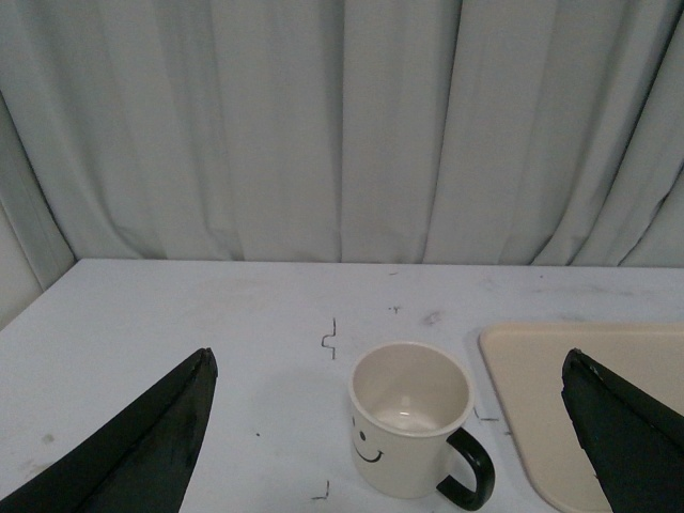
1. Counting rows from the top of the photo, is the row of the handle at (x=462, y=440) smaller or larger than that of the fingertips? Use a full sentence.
The row number is larger for the handle at (x=462, y=440).
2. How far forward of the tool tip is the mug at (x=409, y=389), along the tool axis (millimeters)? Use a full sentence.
Only counting the approach direction, the mug at (x=409, y=389) is forward of the fingertip plane by 197 mm.
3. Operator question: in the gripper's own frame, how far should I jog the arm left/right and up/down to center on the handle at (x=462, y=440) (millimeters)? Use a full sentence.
In the gripper frame, pointing the fingers straight at the handle at (x=462, y=440) calls for a shift of 73 mm to the right and 180 mm down.
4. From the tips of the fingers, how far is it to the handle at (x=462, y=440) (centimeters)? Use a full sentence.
The Euclidean distance from the gripper fingertips to the handle at (x=462, y=440) is 22.4 cm.
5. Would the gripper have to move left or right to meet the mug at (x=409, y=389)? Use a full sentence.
Relative to the gripper, the mug at (x=409, y=389) is on the right.
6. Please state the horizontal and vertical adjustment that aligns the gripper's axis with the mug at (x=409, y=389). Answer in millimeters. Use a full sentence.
Aligning the claw with the mug at (x=409, y=389) in the tool frame takes 52 mm to the right and 221 mm down.
